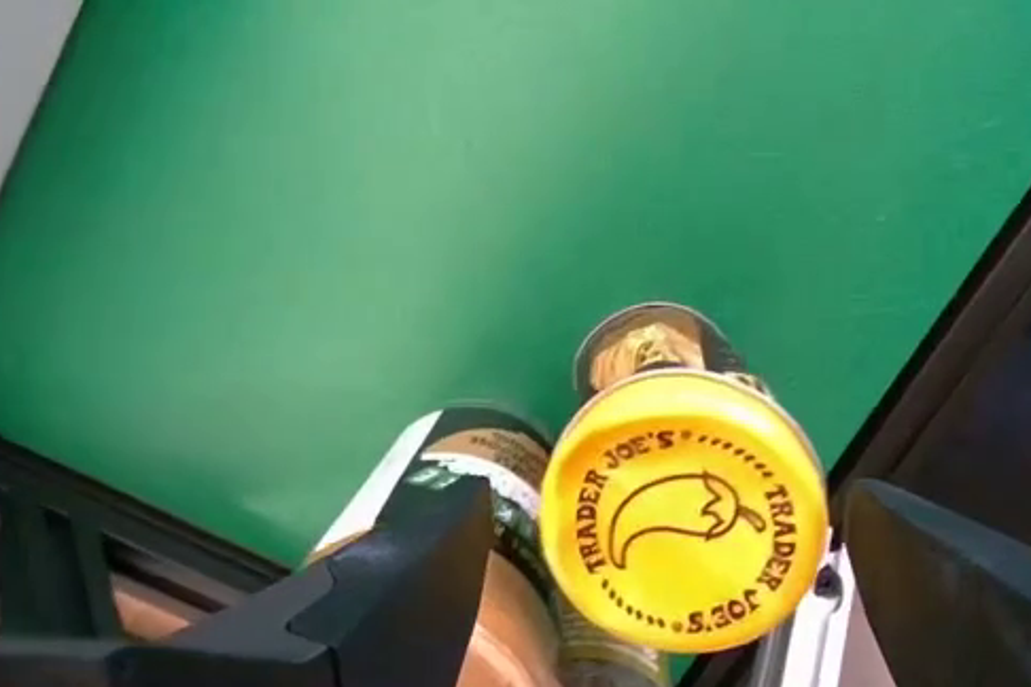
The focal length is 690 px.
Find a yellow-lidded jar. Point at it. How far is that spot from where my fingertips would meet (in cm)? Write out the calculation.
Where the fingertips would meet: at (649, 509), depth ≈ 11.0 cm
Yellow-lidded jar: at (686, 516), depth ≈ 11.8 cm
Forward = object depth - fingertip depth = 11.8 - 11.0 = 0.8 cm
Right of the fingertips ≈ 0.7 cm
Down from the fingertips ≈ 0.3 cm
Straight-line distance = sqrt(forward^2 + right^2 + down^2) = sqrt(0.8^2 + 0.7^2 + 0.3^2) = 1.1 cm
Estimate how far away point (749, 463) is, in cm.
11.5
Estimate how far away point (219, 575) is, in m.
0.229
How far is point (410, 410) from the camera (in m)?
0.224
